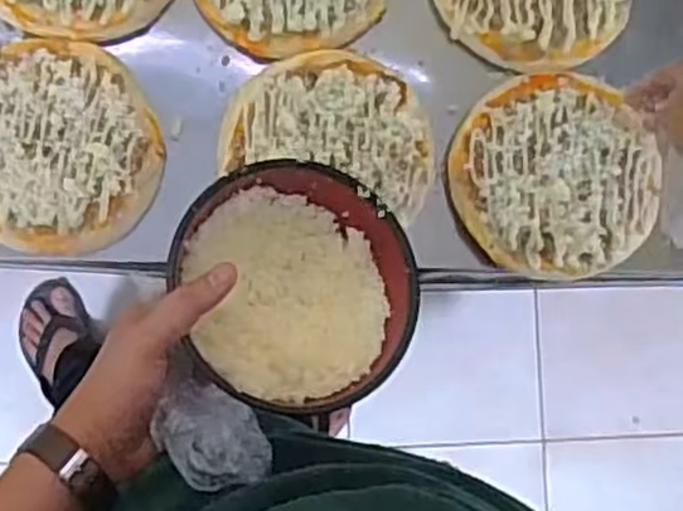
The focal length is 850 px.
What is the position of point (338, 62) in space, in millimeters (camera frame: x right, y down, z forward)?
(-3, -139, 601)

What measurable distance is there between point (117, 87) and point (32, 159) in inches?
3.03

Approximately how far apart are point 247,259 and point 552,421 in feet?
3.303

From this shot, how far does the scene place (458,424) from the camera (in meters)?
1.385

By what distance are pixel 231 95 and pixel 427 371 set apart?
0.842 metres

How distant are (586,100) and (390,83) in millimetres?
143

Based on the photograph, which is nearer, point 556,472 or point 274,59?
point 274,59

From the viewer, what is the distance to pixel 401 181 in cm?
60.2

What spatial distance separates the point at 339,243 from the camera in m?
0.539

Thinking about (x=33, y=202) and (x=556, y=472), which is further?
(x=556, y=472)

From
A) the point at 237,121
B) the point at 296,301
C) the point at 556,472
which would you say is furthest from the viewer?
the point at 556,472

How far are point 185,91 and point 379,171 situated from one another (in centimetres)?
15.2

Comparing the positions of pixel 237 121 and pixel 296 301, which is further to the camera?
pixel 237 121

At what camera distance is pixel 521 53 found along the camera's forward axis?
2.053 ft

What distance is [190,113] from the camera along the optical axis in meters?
0.606

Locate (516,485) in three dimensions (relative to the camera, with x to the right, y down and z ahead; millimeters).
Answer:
(271, 359, 1409)

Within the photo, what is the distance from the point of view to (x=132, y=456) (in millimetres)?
449

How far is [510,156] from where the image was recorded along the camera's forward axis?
615 mm

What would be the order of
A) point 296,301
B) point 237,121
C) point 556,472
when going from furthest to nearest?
1. point 556,472
2. point 237,121
3. point 296,301

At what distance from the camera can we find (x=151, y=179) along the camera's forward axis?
1.937 ft

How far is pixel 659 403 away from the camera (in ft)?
4.631

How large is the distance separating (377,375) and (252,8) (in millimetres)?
278

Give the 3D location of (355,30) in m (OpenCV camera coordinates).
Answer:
(0.009, -0.164, 0.611)
